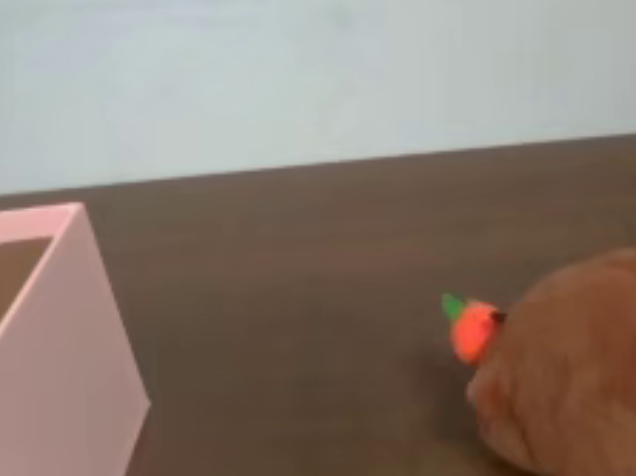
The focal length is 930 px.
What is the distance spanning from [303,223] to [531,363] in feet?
0.905

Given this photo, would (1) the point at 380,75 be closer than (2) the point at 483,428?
No

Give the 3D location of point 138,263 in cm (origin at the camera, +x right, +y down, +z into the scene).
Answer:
(-10.5, 1.5, 55.3)

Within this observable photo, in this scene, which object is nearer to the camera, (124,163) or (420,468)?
(420,468)

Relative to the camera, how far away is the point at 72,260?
356mm

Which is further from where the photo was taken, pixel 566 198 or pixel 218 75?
pixel 218 75

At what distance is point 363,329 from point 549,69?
0.250 metres

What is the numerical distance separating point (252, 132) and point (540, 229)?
0.227 m

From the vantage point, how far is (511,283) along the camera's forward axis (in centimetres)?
46.4

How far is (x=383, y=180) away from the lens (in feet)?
1.969

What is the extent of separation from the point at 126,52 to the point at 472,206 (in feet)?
0.835

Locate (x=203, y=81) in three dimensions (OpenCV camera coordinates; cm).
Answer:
(-7.5, -10.5, 63.1)

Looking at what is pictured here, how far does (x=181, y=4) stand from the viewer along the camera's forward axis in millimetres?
608

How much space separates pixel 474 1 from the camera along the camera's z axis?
58.4cm

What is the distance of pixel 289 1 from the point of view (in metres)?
0.599

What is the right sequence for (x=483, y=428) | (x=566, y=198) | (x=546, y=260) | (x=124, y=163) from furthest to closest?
(x=124, y=163), (x=566, y=198), (x=546, y=260), (x=483, y=428)

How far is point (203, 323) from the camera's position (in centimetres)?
48.1

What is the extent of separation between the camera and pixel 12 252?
386 mm

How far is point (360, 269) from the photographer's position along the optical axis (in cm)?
50.2

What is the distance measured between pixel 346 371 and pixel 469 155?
240 mm

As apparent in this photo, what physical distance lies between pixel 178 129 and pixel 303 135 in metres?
0.087

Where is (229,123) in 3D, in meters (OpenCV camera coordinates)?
(-0.059, -0.078, 0.643)

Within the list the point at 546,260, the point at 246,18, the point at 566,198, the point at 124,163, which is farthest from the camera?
the point at 124,163
